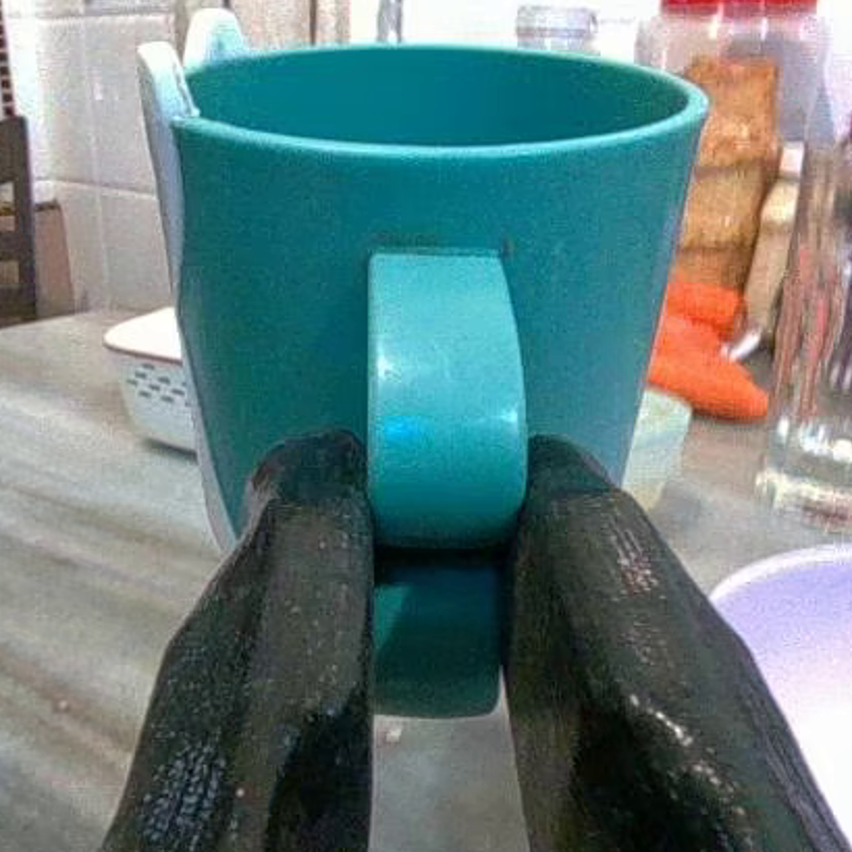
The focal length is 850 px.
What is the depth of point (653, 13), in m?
0.62
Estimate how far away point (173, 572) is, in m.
0.30
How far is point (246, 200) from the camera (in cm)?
9.7
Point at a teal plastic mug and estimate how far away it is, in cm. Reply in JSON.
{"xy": [429, 348], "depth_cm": 8.2}
